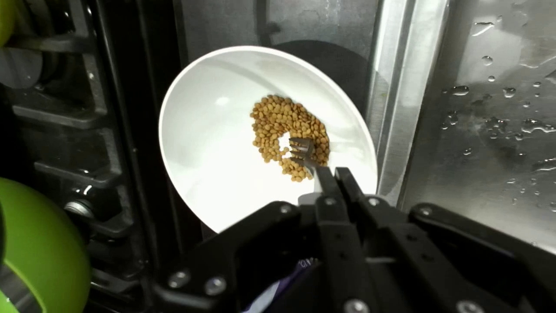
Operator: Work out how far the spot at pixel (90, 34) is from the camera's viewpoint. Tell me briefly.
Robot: The estimated depth of the spot at pixel (90, 34) from the camera is 22.9 centimetres.
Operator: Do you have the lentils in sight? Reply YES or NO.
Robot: YES
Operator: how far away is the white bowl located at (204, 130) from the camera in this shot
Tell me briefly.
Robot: In this image, the depth of the white bowl located at (204, 130) is roughly 27.3 centimetres.
